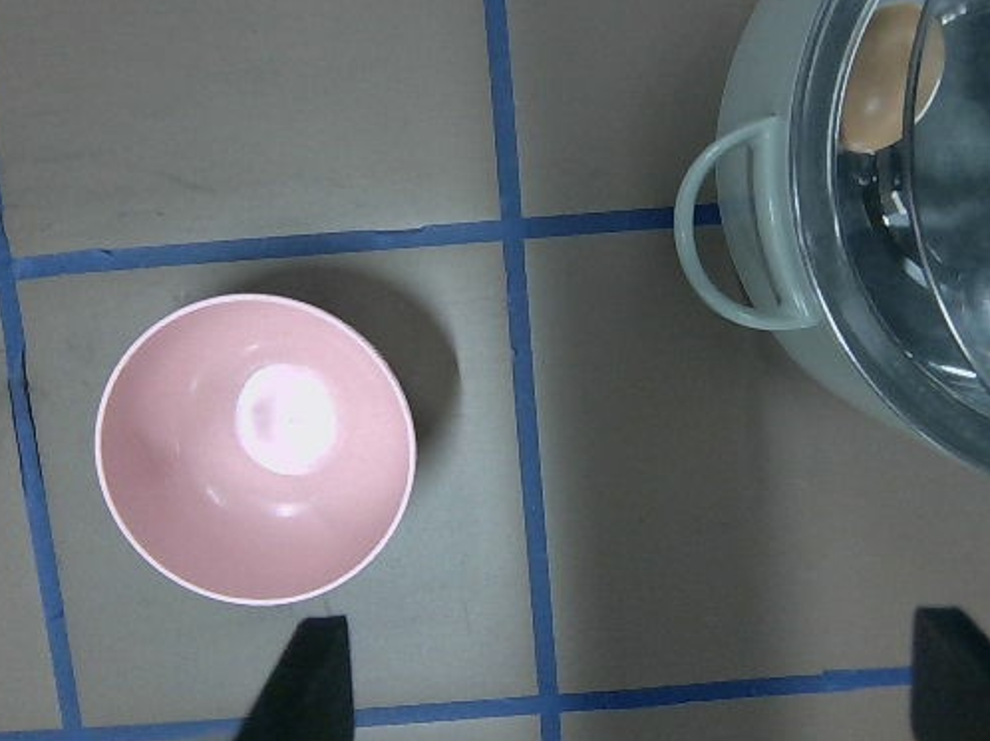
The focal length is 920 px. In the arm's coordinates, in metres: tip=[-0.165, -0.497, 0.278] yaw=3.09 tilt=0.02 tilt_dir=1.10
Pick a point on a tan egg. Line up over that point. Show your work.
Tan egg: at (879, 66)
Going straight down, the gripper lands at: (582, 354)
Error right in the picture ≈ 0.111 m
Error up in the picture ≈ 0.122 m
Picture right, in the arm's axes = (cos(yaw), sin(yaw)) = (cos(3.09), sin(3.09)) = (-0.999, 0.052)
Picture up, in the arm's axes = (-sin(yaw), cos(yaw)) = (-0.052, -0.999)
Move = error right * picture right + error up * picture up = 0.111 * (-0.999, 0.052) + 0.122 * (-0.052, -0.999) = (-0.117, -0.116) m
Goal = tip + move = (-0.165, -0.497) + (-0.117, -0.116) = (-0.282, -0.613) m
Distance to move = sqrt((-0.117)^2 + (-0.116)^2) = 0.165 m
Lined up before moving (within 0.02 m)? 0.165 >= 0.02, so no
